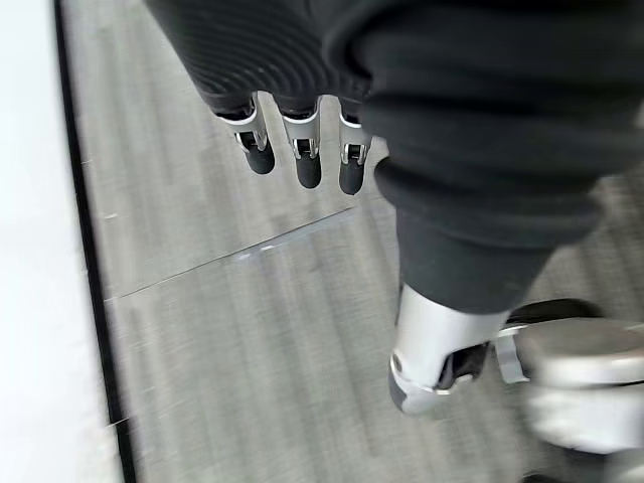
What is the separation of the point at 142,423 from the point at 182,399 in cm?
12.4

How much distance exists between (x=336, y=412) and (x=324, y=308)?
0.19 m

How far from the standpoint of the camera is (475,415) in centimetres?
52.9

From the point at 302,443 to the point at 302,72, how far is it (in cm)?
67.0

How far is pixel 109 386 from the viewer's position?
0.73 meters

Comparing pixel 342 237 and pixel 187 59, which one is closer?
pixel 187 59

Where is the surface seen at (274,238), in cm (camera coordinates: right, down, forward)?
(-11.6, -4.4, 66.3)

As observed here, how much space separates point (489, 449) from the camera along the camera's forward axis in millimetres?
518

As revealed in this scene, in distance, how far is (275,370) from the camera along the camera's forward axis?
63.8 centimetres

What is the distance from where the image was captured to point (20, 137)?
28.72 inches

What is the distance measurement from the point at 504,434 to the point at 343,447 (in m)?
0.28

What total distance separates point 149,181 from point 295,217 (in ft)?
1.32

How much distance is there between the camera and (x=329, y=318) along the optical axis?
614 millimetres

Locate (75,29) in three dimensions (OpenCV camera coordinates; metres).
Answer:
(-0.740, -0.673, 0.910)

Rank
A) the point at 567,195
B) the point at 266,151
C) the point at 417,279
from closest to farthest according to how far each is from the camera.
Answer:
1. the point at 567,195
2. the point at 417,279
3. the point at 266,151

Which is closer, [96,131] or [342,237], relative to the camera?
[342,237]

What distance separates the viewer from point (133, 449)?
720mm

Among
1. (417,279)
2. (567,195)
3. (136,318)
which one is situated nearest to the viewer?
(567,195)

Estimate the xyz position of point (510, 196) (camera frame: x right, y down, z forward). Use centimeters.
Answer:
(3.2, -1.1, 5.6)

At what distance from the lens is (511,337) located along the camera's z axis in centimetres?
32.7

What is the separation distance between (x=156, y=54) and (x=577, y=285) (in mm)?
1050

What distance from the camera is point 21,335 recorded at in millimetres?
613

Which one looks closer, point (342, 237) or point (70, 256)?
point (342, 237)
